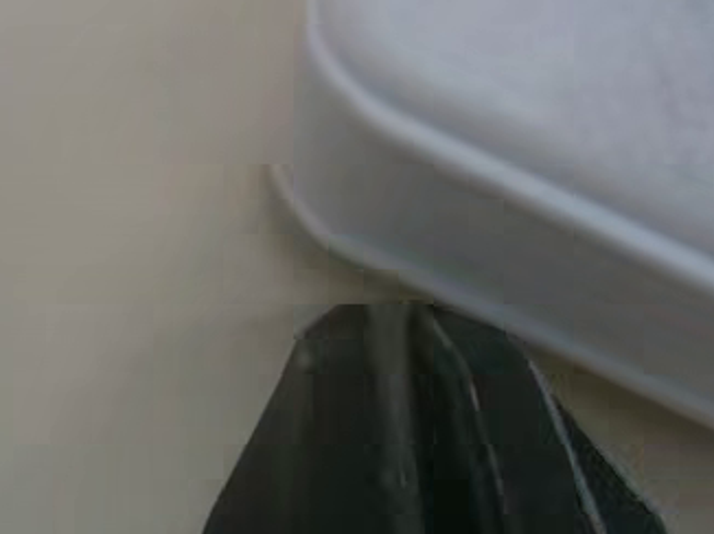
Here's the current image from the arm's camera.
### Tell me how far into the scene the surface at x=651, y=90 sits, measured from the camera. (Unit: mm) Tell me briefly.
The surface at x=651, y=90 sits about 84 mm away.

### The surface at x=704, y=119: less than 40 mm from camera? (Y/N)
N

### How far away does the surface at x=248, y=454 sit from the point where this was shot? (Unit: mm) Tell me briefly.
It's roughly 71 mm from the lens.

### Give me the range from the camera to the surface at x=688, y=141. (Unit: mm) Tell me briefly.
About 82 mm from the camera.

### Quick one: depth of the surface at x=522, y=77? (Unit: mm) Tell me briefly.
Roughly 82 mm from the viewpoint.

